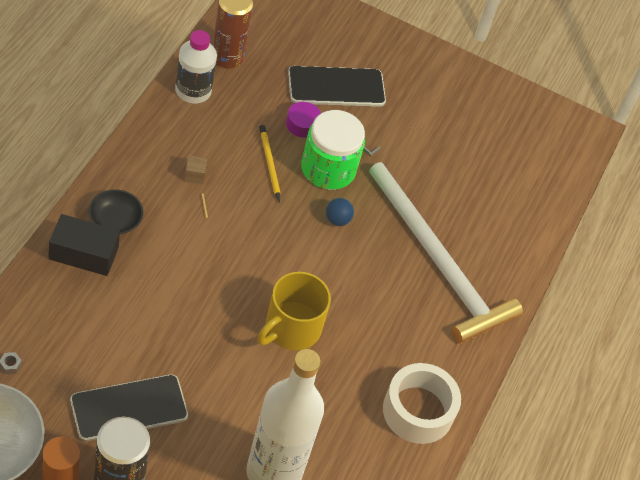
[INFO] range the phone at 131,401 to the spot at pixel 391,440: 0.4 m.
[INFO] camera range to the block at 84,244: 2.1 m.
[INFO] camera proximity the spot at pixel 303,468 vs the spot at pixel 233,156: The spot at pixel 303,468.
